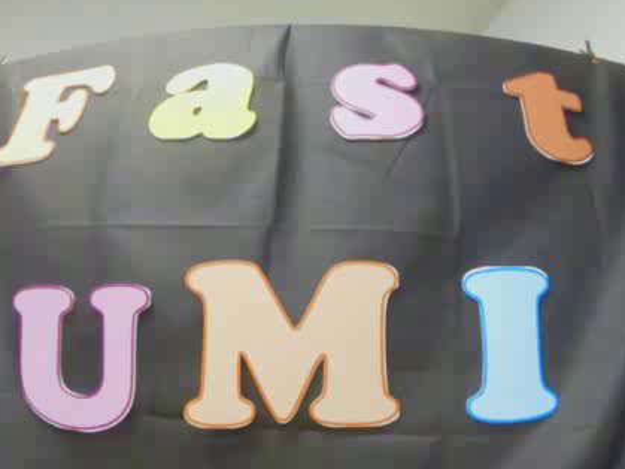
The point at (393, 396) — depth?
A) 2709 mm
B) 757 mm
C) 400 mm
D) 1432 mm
B)
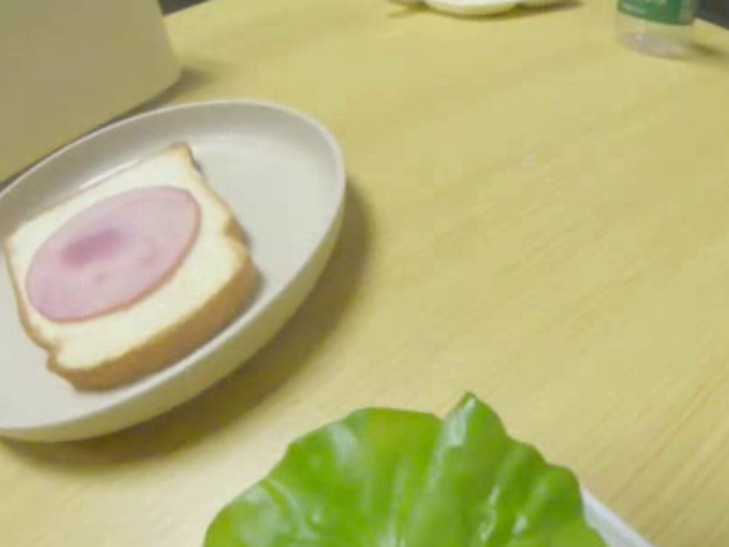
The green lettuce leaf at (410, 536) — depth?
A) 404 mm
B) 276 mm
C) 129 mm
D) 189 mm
C)
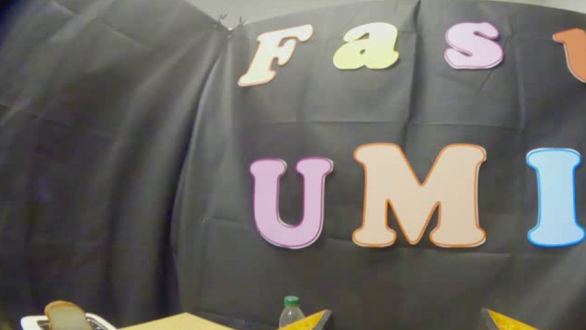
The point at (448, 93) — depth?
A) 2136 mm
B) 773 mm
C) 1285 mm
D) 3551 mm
B)
